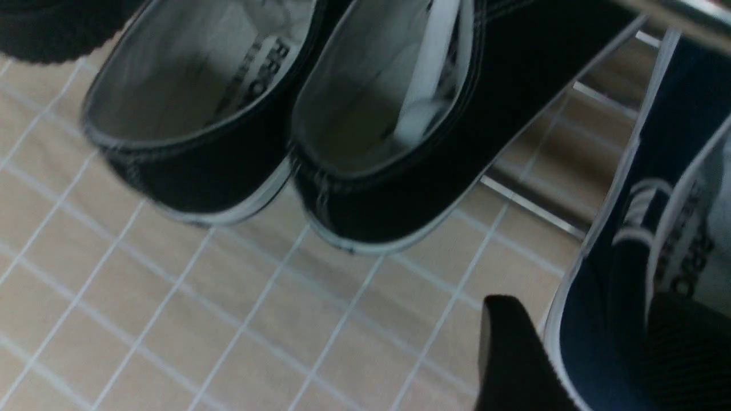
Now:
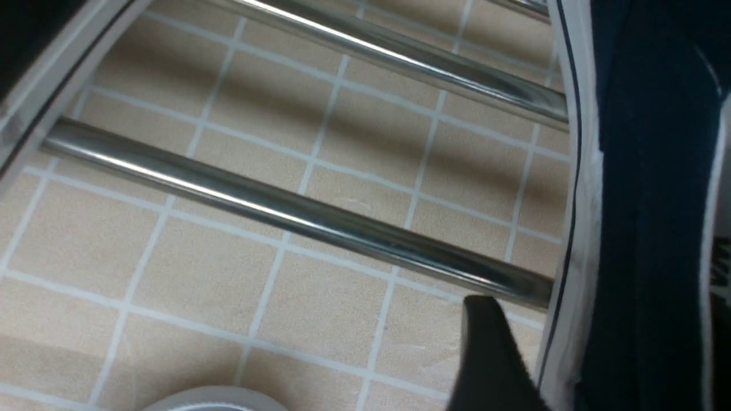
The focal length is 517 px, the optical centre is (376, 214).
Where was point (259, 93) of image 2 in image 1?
[575, 165]
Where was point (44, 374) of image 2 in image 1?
[401, 329]
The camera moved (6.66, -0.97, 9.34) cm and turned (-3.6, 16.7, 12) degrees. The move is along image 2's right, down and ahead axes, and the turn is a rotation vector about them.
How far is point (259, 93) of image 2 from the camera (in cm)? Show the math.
In image 1: (575, 165)
Lens distortion: small
With the camera's turn undone = (575, 165) rotated by (3.6, -16.7, -12) degrees = (401, 113)
Shift in x = 401 - 259 = 142 px
Pixels from centre = 401 - 376 = 25 px
Depth = (focal length × move right - pixels from centre × move ahead) / shift = (517 × 6.66 - 25 × 9.34) / 142 = (3443.22 - 233.5) / 142 = 3209.72 / 142 = 22.6 cm
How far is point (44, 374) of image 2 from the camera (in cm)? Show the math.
In image 1: (401, 329)
Lens distortion: small
With the camera's turn undone = (401, 329) rotated by (3.6, -16.7, -12) degrees = (270, 306)
Shift in x = 270 - 44 = 226 px
Pixels from centre = 270 - 376 = -106 px
Depth = (focal length × move right - pixels from centre × move ahead) / shift = (517 × 6.66 - (-106) × 9.34) / 226 = (3443.22 - (-990.04)) / 226 = 4433.26 / 226 = 19.6 cm
